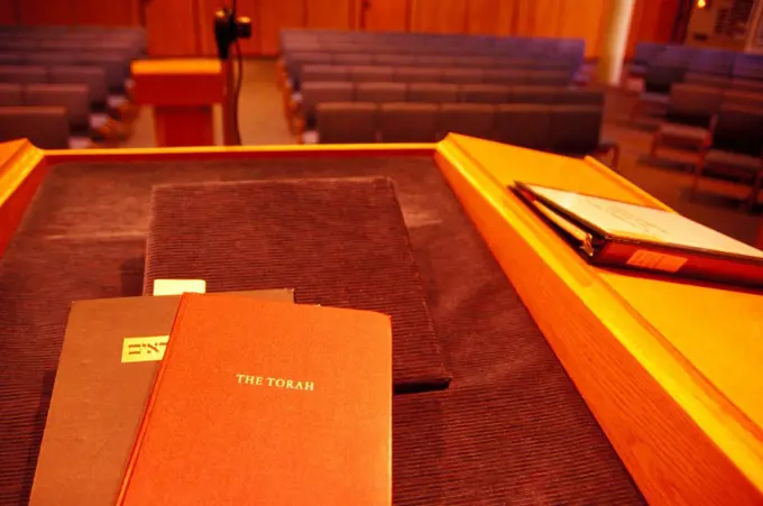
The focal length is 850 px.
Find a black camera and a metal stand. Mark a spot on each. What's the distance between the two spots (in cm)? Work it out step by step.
Black camera: pixel (229, 29), depth ≈ 464.9 cm
Metal stand: pixel (223, 43), depth ≈ 468.6 cm
Difference in the image plane ≈ 7.4 cm
Depth difference = 468.6 − 464.9 = 3.7 cm
Distance = √(difference in the image plane² + depth difference²) = √(7.4² + 3.7²) = 8.3 cm
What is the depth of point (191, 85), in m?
5.035
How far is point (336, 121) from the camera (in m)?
6.607
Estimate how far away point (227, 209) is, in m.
3.077
